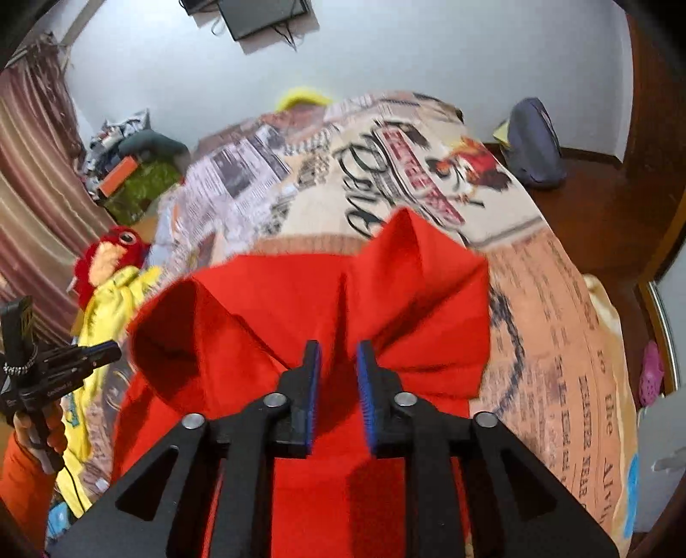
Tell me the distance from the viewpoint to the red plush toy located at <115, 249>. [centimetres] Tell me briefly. Roughly 57.1 centimeters.
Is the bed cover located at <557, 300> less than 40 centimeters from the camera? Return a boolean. true
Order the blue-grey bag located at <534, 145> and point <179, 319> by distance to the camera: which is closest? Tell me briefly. Going with point <179, 319>.
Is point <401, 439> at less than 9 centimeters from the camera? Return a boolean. true
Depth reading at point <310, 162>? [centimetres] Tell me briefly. About 49.6 centimeters.
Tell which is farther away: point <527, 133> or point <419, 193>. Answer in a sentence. That would be point <527, 133>.
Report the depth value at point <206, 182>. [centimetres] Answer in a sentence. It's 55.3 centimeters away.
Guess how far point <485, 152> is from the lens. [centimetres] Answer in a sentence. That's 40.7 centimeters.
